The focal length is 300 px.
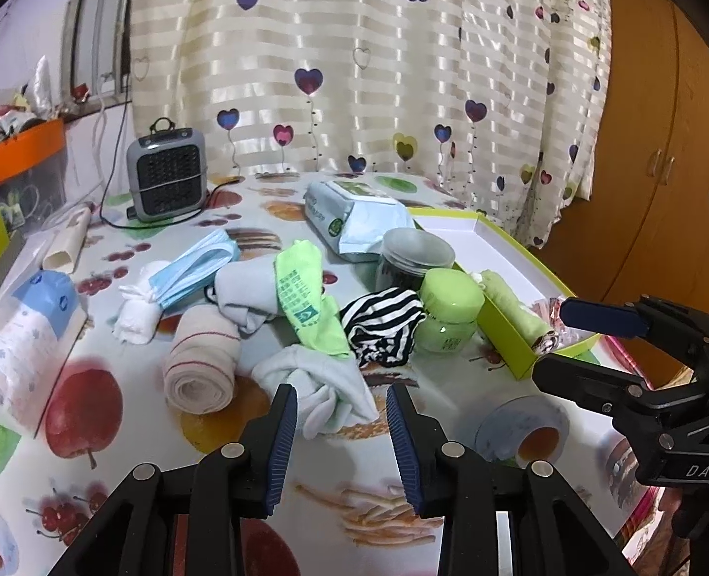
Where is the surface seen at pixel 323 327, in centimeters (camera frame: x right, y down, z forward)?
(-2.1, 2.8, 21.0)

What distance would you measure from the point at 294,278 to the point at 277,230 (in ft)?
0.635

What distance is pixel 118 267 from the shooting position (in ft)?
0.927

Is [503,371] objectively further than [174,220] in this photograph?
No

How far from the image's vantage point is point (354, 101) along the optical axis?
585 millimetres

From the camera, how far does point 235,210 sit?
43.0 centimetres

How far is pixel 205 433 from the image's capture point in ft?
0.537

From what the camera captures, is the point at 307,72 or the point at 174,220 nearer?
the point at 174,220

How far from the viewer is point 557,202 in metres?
0.845

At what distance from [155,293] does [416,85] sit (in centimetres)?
69.5

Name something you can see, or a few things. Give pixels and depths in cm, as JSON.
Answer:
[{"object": "tabletop", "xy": [147, 439], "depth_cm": 14.8}, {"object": "knotted pale sock", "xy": [326, 388], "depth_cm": 16.7}]

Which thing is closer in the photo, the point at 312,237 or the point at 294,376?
the point at 294,376

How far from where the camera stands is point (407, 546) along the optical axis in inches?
4.88

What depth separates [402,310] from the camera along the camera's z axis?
0.224 metres

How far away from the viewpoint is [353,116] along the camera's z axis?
24.07 inches

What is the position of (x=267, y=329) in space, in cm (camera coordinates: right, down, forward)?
(-7.3, 3.4, 24.7)

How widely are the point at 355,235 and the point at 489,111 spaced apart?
0.700m

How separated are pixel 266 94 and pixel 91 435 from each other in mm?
634
